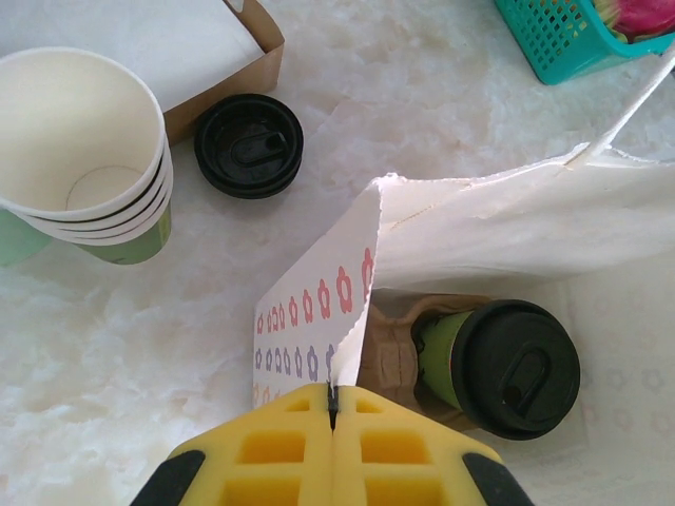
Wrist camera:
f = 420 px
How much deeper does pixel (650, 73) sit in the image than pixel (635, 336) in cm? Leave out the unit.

31.6

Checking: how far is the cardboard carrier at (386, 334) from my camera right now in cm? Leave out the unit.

32.7

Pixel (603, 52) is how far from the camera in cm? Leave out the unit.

41.1

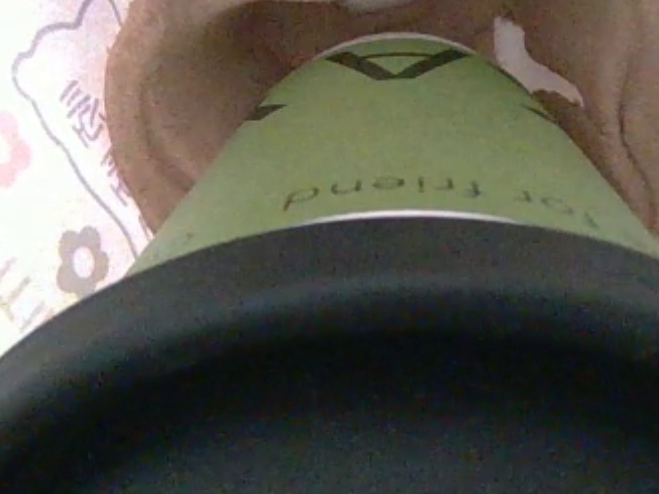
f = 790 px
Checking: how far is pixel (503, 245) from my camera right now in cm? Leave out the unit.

6.1

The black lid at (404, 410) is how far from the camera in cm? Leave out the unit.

5.8

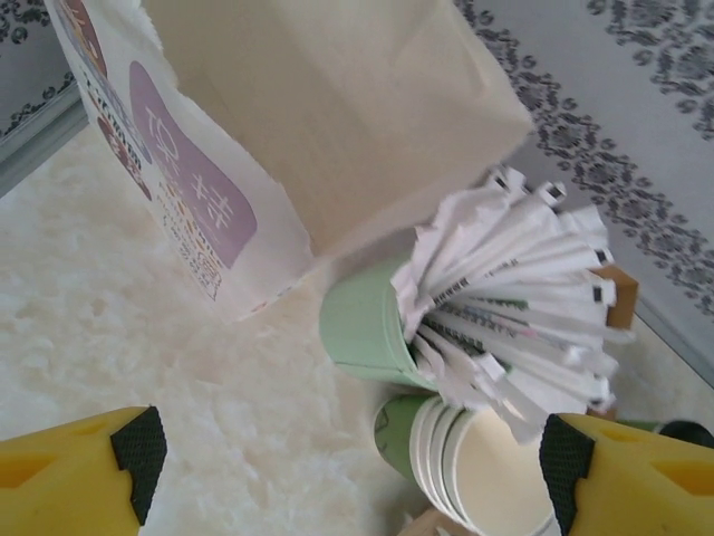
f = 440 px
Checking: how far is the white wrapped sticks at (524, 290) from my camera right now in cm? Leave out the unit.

29.5

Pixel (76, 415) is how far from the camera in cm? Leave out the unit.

33.1

